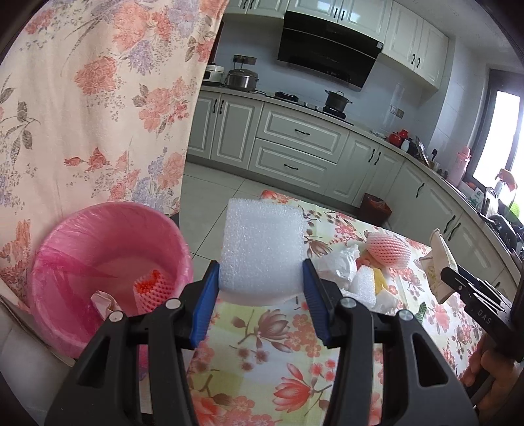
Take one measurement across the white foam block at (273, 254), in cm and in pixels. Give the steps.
Actual size ≈ 5.1 cm
Opposite edges: (222, 250), (305, 257)
Size in pixels = √((305 - 222)² + (257 - 250)²) = 83 px
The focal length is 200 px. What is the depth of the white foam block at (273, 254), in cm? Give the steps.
Depth = focal length × actual size / size in pixels = 200 × 5.1 / 83 = 12.3 cm
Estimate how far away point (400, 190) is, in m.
1.44
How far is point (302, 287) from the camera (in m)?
0.11
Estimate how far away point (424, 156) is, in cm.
118.9
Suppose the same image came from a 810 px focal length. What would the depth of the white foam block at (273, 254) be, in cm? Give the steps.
Depth = focal length × actual size / size in pixels = 810 × 5.1 / 83 = 49.8 cm
